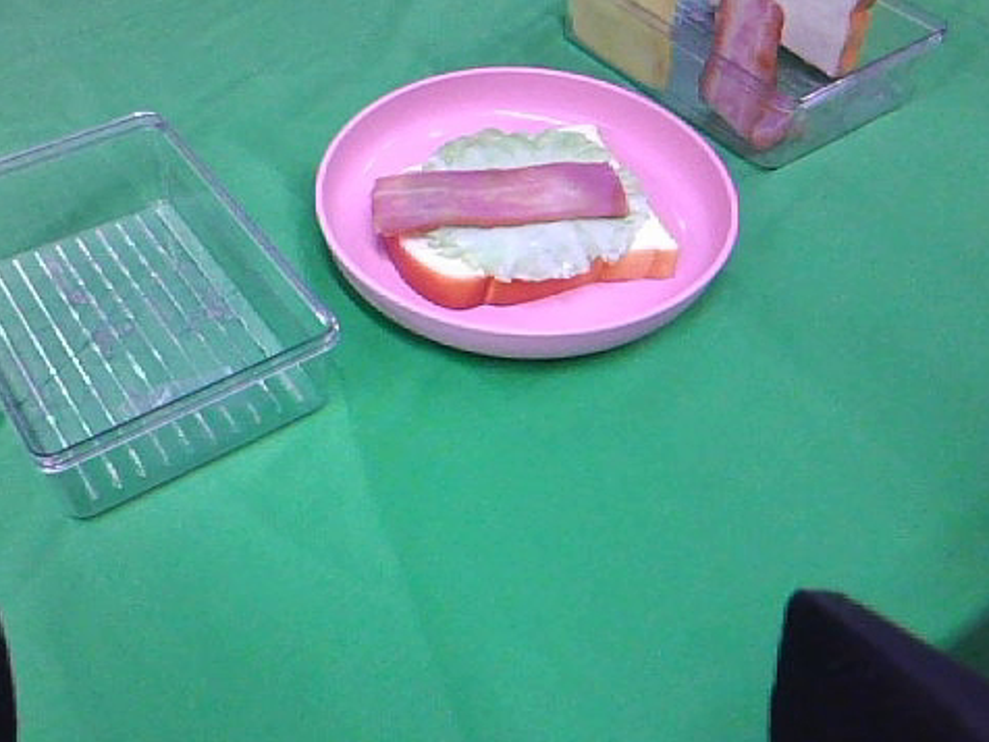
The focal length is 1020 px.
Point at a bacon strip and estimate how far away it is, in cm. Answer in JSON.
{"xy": [572, 190], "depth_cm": 51.1}
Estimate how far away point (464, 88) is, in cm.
58.0
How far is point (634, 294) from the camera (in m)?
0.499
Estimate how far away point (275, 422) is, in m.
0.451
